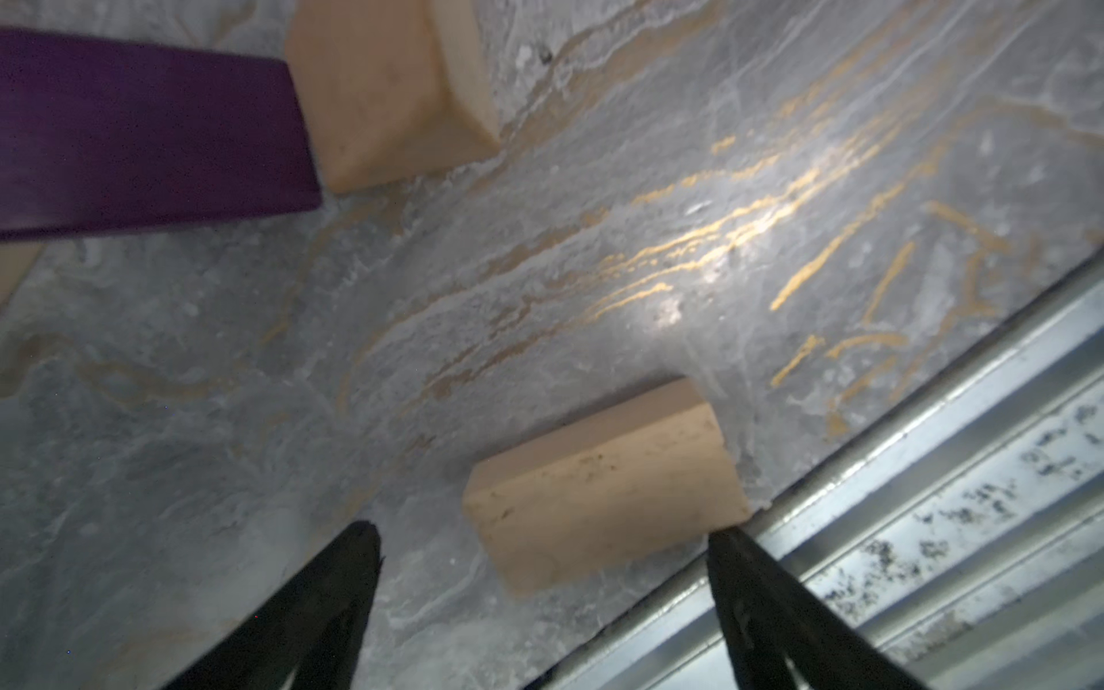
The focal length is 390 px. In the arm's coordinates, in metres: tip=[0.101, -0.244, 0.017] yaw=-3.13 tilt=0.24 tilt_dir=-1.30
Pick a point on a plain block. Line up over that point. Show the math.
Plain block: at (604, 484)
Where the gripper would land: (544, 544)
Gap right in the image ≈ 0.013 m
Gap up in the image ≈ 0.020 m
Image right, in the arm's axes = (cos(yaw), sin(yaw)) = (cos(-3.13), sin(-3.13)) = (-1.000, -0.012)
Image up, in the arm's axes = (-sin(yaw), cos(yaw)) = (0.012, -1.000)
Move = gap right · image right + gap up · image up = 0.013 · (-1.000, -0.012) + 0.020 · (0.012, -1.000) = (-0.013, -0.020) m
New position = tip + move = (0.101, -0.244) + (-0.013, -0.020) = (0.088, -0.264) m
Length of the move = √((-0.013)² + (-0.020)²) = 0.024 m
Lined up already (within 0.02 m)? 0.024 ≥ 0.02, so no
